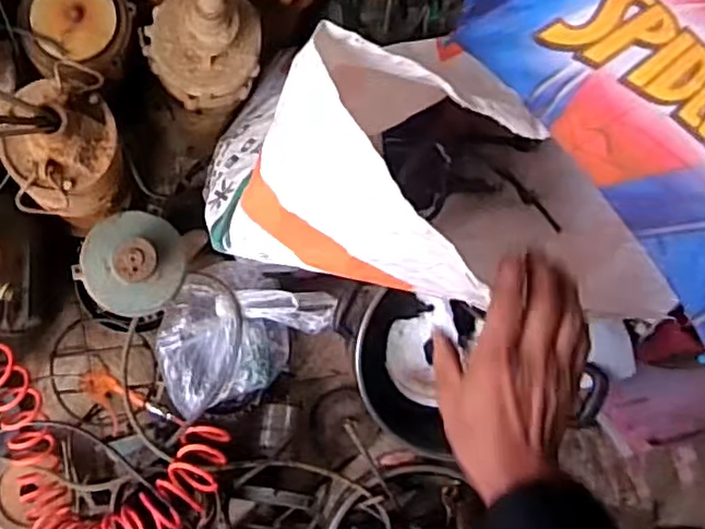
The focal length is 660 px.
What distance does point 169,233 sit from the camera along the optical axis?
34.51 inches

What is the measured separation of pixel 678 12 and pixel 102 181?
616 mm

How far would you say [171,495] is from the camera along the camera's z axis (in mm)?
953

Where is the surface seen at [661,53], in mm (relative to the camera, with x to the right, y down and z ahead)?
(237, -169, 627)

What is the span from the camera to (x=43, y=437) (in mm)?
986

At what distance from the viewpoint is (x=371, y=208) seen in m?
0.59

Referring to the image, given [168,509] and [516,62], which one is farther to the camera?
[168,509]

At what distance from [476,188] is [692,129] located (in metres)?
0.45

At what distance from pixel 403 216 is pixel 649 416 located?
94.7cm

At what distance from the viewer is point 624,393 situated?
133.7 cm

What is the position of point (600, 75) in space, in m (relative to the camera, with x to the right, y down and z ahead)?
(0.200, -0.160, 0.649)

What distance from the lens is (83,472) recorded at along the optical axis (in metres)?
1.10

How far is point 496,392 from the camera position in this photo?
49.1cm

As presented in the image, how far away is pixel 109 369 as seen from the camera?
1.16m

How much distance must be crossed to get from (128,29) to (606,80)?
602 mm

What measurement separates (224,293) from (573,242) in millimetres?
484

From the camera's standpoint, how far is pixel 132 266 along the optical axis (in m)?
0.81

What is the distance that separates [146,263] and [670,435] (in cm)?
100.6

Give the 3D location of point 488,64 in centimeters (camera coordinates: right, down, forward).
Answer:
(11.7, -18.9, 69.4)
